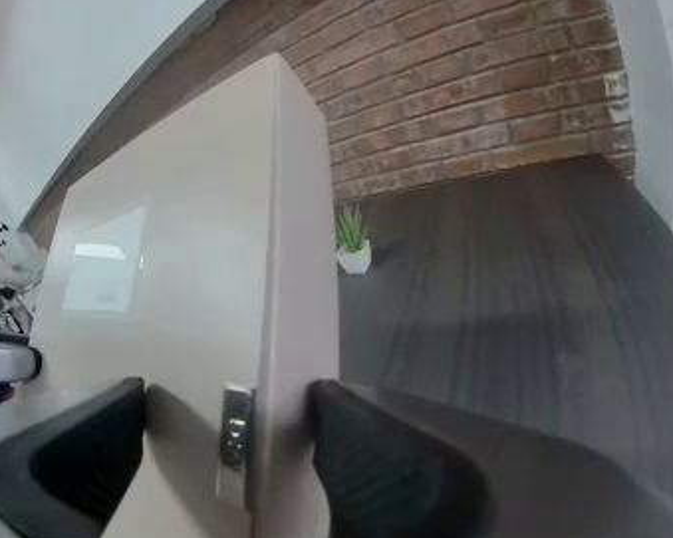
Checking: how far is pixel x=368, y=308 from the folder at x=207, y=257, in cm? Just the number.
43
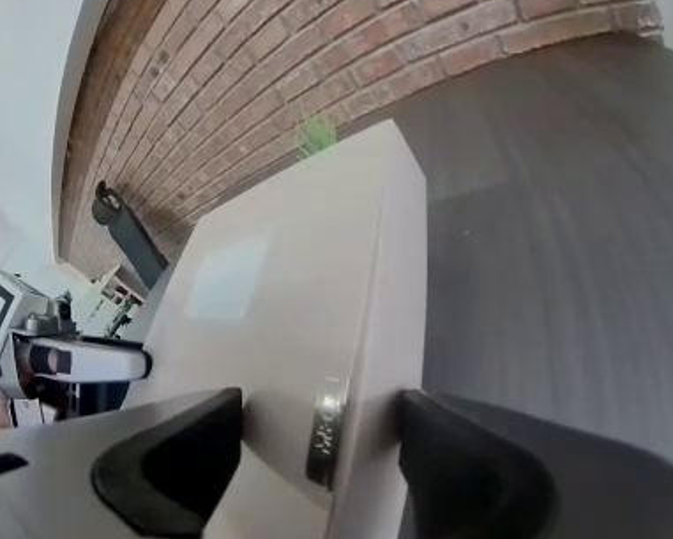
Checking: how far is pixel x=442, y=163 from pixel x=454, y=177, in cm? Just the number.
4
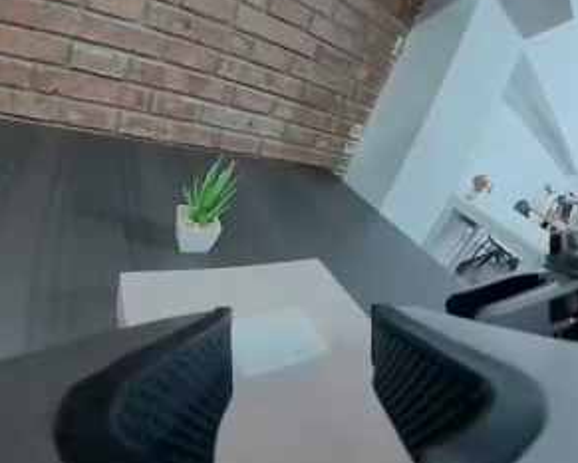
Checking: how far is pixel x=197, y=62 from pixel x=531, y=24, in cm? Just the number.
110
